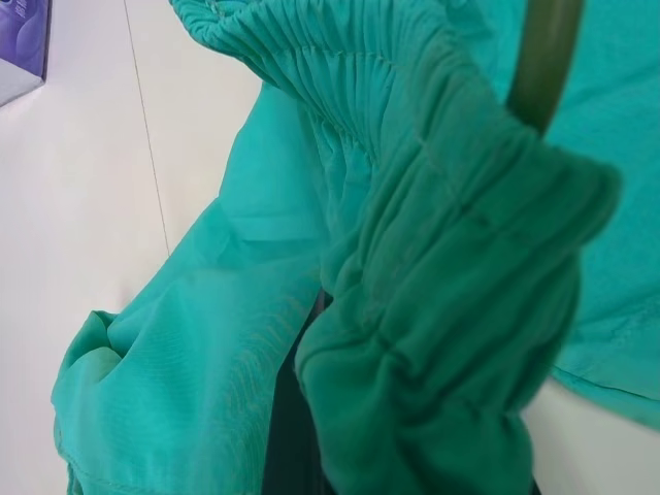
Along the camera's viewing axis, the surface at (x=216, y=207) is 16.1 centimetres out.
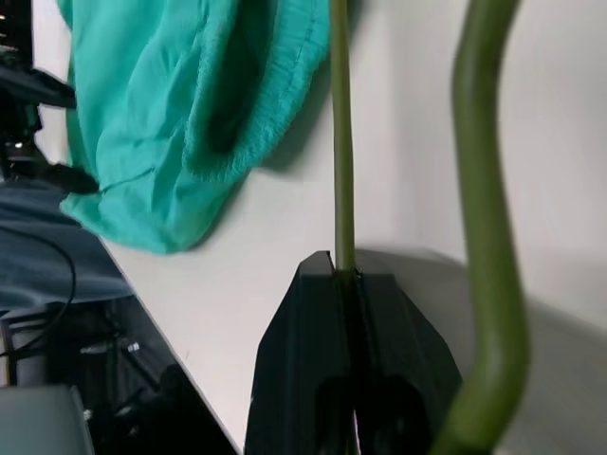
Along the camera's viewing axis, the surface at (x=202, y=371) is 19.8 centimetres out.
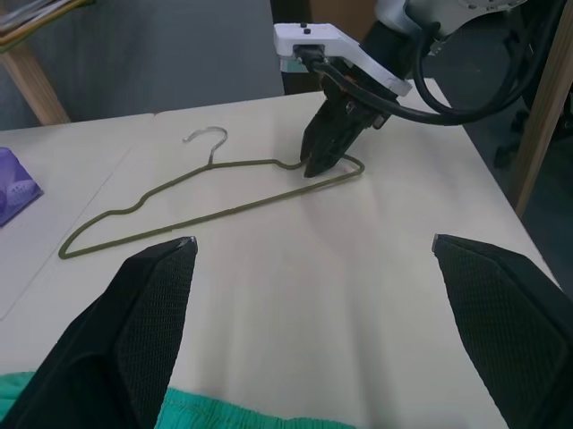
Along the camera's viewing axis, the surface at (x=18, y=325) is 25.3 centimetres out.
